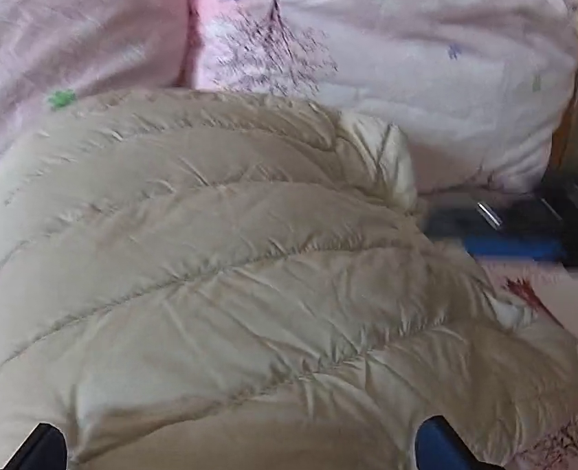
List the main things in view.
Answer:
quilted cream garment, floral pillows, gripper tips, blurry dark and blue object
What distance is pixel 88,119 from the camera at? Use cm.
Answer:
20.2 cm
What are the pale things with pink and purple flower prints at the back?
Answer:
They look like pillows or cushions with a floral pattern.
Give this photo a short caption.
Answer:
Cream puffer garment near floral pillows
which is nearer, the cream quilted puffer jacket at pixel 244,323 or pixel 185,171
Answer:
the cream quilted puffer jacket at pixel 244,323
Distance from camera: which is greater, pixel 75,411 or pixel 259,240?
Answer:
pixel 259,240
